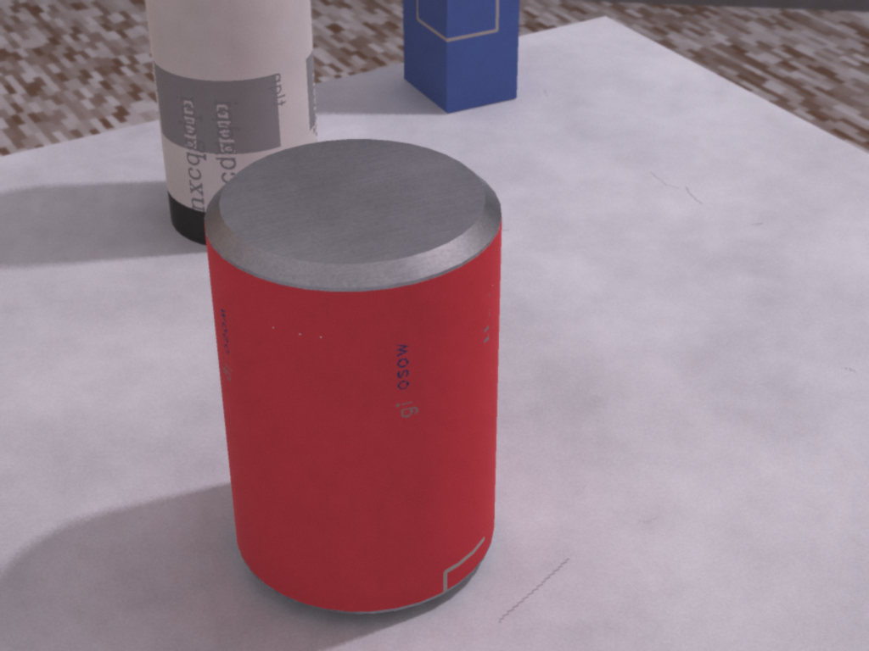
Depth check: which is nearer the camera, the spot at [102, 154] or the spot at [434, 487]? the spot at [434, 487]
Check if the spot at [498, 431] is closer to camera than the spot at [423, 363]. Return a boolean. false
What is the distance between the camera and the spot at [480, 101]? No need to be exact. 26 in
what is distance between the can at pixel [358, 370] and the spot at [434, 487]
No need to be exact. 2 in
I want to know how far the can at pixel [358, 370] is from the camera. No need to be exact. 13 in
How far is the spot at [414, 177] from where the picture was taken? No need to be exact. 14 in
